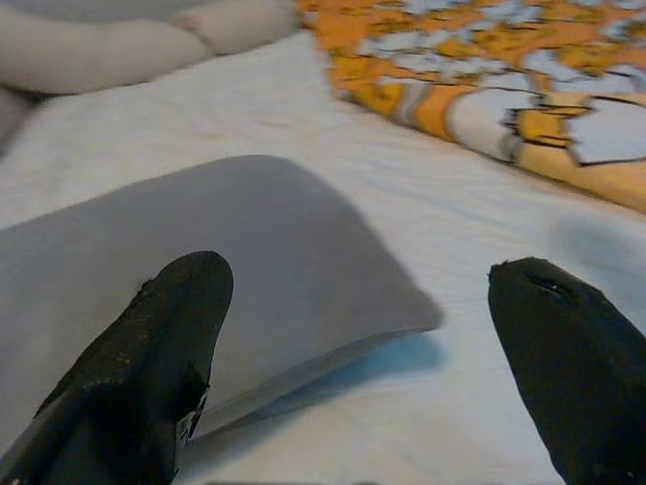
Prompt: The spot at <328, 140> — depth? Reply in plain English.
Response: The distance between the lens and the spot at <328, 140> is 0.617 metres.

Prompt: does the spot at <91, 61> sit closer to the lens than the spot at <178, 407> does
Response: no

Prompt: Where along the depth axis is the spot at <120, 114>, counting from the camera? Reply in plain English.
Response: The z-distance from the camera to the spot at <120, 114> is 0.830 metres.

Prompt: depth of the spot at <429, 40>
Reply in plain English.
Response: The distance from the camera to the spot at <429, 40> is 0.821 metres.

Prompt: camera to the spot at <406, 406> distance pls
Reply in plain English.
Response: The range from the camera to the spot at <406, 406> is 0.303 metres.

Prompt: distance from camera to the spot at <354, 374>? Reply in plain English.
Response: The spot at <354, 374> is at a depth of 0.325 metres.

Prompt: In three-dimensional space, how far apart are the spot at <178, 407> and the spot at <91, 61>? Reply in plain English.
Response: The real-world distance between the spot at <178, 407> and the spot at <91, 61> is approximately 1.085 metres.

